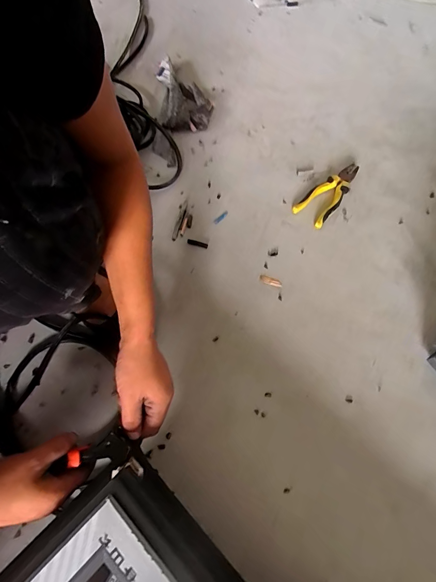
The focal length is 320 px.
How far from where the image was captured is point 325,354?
1.793 ft

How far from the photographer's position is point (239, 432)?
1.612ft

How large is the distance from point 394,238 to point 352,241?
9.3 centimetres

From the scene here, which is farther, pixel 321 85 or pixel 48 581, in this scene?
pixel 321 85

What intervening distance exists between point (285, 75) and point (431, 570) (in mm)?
1053

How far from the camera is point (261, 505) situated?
0.453 metres

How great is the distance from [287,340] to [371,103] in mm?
651

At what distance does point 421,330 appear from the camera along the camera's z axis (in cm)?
58.3

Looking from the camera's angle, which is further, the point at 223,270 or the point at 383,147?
the point at 383,147

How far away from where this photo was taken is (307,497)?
1.505 ft

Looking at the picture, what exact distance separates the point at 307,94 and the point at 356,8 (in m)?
0.441

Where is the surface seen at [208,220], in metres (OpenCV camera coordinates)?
(-0.018, -0.143, 0.653)

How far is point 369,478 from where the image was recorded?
46.9 centimetres

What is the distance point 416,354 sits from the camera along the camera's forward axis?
553 mm

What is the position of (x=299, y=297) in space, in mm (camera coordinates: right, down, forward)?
(150, 13, 590)

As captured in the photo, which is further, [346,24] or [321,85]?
[346,24]

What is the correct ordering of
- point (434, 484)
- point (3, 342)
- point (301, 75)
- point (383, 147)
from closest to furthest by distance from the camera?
point (434, 484)
point (3, 342)
point (383, 147)
point (301, 75)

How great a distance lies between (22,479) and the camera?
310 millimetres

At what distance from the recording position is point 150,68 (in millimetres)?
830

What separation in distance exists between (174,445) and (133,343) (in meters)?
0.209

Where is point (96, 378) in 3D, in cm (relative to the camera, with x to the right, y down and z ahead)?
(-19.3, 13.9, 51.2)

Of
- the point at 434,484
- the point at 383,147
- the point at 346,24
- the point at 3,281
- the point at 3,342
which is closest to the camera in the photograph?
the point at 3,281

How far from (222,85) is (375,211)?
499 millimetres
